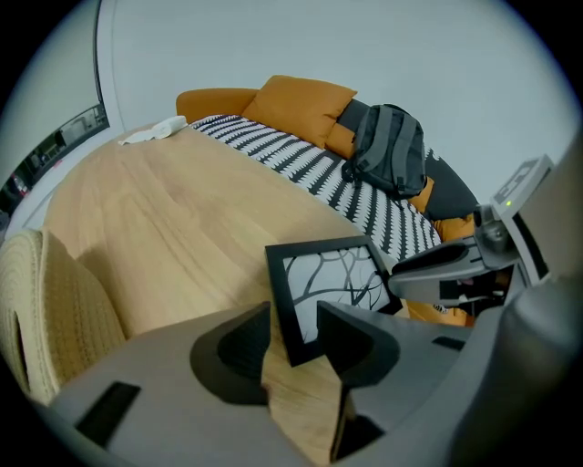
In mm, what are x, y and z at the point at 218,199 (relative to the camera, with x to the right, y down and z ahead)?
(-100, -48, 172)

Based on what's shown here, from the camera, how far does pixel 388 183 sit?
44.1 centimetres

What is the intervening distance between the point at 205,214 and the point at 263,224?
0.246 feet

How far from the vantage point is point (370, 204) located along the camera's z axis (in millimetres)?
398

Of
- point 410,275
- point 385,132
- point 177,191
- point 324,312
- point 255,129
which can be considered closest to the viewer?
point 324,312

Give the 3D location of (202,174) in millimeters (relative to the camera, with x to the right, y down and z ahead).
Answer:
(-146, -98, 193)

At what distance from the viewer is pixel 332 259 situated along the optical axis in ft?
0.51

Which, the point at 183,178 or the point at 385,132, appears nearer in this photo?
the point at 183,178

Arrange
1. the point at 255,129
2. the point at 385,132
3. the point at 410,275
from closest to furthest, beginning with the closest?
the point at 410,275
the point at 385,132
the point at 255,129

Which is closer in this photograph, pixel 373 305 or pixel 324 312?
pixel 324 312

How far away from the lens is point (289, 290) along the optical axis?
4.83 inches

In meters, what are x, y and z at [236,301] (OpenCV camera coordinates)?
(-0.050, 0.061, 0.113)

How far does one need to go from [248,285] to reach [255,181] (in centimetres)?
16.0

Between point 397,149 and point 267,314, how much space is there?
69.0 centimetres

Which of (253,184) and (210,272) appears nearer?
(210,272)

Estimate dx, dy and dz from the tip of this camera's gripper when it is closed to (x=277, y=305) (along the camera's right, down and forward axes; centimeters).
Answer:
(-2.1, 0.9, 0.3)

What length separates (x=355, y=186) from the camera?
0.45m

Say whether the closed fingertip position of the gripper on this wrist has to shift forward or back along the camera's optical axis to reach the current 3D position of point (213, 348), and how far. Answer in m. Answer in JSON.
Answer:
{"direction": "back", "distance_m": 0.068}

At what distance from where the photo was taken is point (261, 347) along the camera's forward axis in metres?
0.08

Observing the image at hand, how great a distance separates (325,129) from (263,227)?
2.022 feet

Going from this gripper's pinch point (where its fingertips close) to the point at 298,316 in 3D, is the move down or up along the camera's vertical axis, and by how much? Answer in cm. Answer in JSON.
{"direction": "down", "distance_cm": 2.0}

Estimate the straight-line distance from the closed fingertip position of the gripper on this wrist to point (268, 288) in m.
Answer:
0.04

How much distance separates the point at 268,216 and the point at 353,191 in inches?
14.50

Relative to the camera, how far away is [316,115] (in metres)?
0.49

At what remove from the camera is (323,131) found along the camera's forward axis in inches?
20.69

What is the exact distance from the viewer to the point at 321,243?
160 mm

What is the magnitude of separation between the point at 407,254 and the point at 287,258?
1.301 ft
